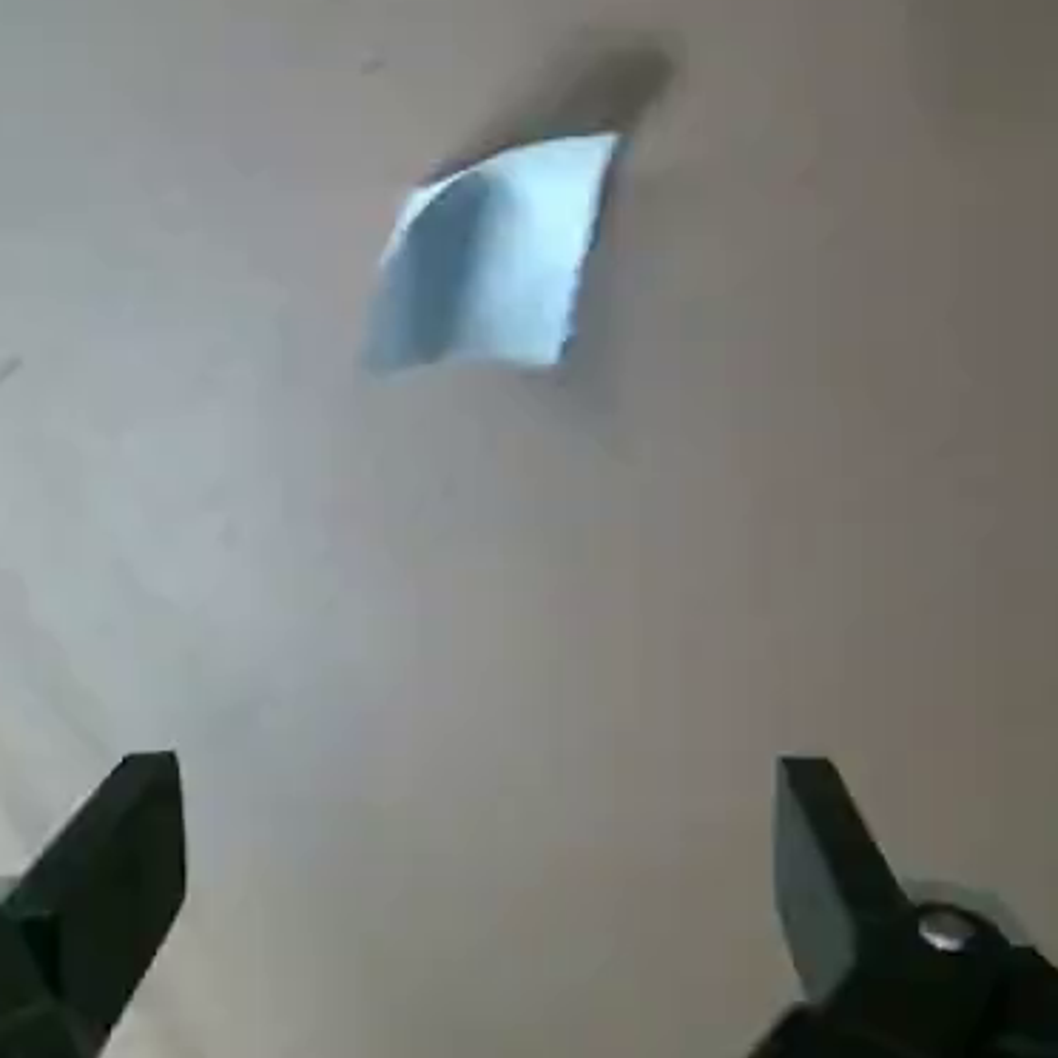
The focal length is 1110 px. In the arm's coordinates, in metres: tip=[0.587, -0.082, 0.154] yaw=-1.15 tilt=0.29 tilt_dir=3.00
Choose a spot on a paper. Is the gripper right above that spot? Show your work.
Paper: pixel (482, 260)
Where the gripper would land: (605, 395)
Error right in the picture ≈ -0.032 m
Error up in the picture ≈ 0.037 m
Picture right, in the arm's axes = (cos(yaw), sin(yaw)) = (cos(-1.15), sin(-1.15)) = (0.408, -0.913)
Picture up, in the arm's axes = (-sin(yaw), cos(yaw)) = (0.913, 0.408)
Move = error right * picture right + error up * picture up = -0.032 * (0.408, -0.913) + 0.037 * (0.913, 0.408) = (0.021, 0.044) m
New position = tip + move = (0.587, -0.082) + (0.021, 0.044) = (0.608, -0.038) m
Distance to move = sqrt(0.021^2 + 0.044^2) = 0.049 m
Lined up (within 0.02 m)? 0.049 >= 0.02, so no
